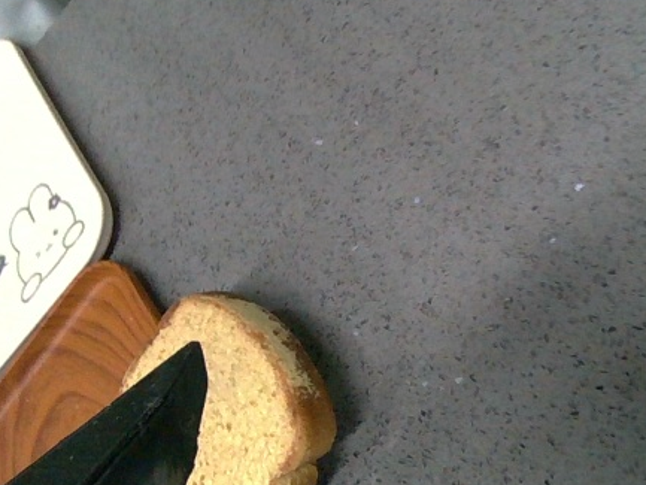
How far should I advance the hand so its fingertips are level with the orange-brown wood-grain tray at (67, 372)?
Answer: 0.177 m
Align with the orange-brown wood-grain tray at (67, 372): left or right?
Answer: left
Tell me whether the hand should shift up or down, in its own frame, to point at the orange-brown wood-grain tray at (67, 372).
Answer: down
